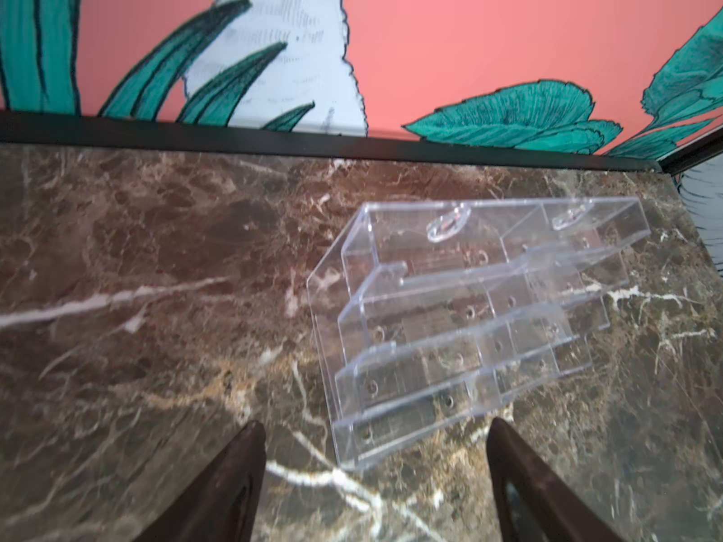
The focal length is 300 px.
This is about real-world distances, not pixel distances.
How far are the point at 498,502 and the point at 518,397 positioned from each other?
0.545 feet

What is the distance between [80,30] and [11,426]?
0.174m

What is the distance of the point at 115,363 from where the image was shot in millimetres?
150

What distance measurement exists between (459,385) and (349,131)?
21.4cm

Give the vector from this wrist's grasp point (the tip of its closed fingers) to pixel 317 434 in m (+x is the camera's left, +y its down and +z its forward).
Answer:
(0.027, 0.037, 0.077)

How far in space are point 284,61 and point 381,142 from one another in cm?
11.1

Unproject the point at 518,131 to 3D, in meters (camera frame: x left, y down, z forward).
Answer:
(-0.177, -0.147, 0.331)

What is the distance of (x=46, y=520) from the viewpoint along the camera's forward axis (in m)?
0.129

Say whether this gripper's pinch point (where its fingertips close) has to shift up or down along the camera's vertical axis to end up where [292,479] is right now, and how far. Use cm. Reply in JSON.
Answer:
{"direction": "down", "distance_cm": 5.3}

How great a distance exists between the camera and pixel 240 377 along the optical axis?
0.167 m

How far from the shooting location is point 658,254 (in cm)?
37.3

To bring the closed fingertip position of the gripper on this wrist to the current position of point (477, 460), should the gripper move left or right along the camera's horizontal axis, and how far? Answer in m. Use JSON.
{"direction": "right", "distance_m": 0.075}

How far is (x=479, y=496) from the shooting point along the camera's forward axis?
197mm

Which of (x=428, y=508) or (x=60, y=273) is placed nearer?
(x=60, y=273)

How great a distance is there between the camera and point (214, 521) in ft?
0.229

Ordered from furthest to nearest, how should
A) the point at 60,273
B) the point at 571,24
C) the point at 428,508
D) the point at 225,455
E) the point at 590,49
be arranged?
the point at 590,49
the point at 571,24
the point at 428,508
the point at 60,273
the point at 225,455

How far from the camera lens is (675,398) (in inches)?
11.87

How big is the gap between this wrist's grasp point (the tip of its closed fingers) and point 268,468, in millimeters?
94

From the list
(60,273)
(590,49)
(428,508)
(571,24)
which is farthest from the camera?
(590,49)

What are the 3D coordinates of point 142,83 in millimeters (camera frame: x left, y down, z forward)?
(131, -106, 185)

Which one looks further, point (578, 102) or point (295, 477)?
point (578, 102)

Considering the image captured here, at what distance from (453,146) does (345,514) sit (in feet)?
1.010

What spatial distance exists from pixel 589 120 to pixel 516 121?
11.5 cm

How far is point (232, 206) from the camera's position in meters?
0.192

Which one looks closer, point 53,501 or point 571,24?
point 53,501

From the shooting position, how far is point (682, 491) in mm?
267

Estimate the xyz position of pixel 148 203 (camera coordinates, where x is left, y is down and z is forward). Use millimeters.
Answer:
(119, -36, 175)
